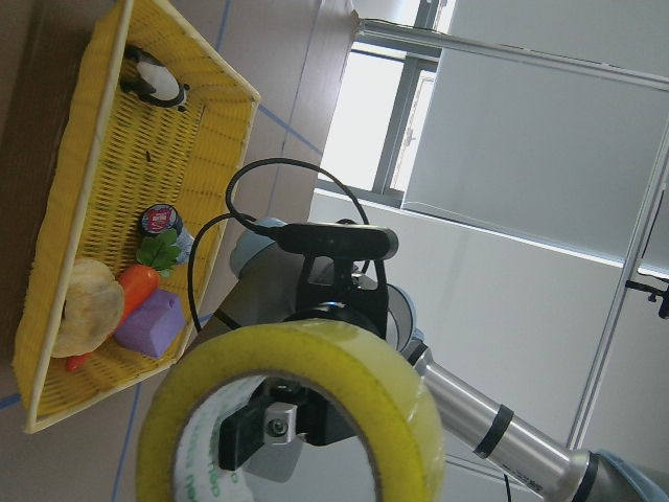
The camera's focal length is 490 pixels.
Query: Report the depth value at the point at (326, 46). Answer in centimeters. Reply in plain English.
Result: Somewhere near 108.9 centimeters.
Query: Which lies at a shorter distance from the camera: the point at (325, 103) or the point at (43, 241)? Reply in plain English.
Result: The point at (43, 241), by the look of it.
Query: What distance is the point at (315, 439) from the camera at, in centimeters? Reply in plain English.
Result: Depth: 26.8 centimeters.
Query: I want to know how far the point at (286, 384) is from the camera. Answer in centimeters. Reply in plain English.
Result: It's roughly 25.8 centimeters from the lens.
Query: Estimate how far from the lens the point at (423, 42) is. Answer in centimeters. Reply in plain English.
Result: The camera is 143.2 centimeters from the point at (423, 42).
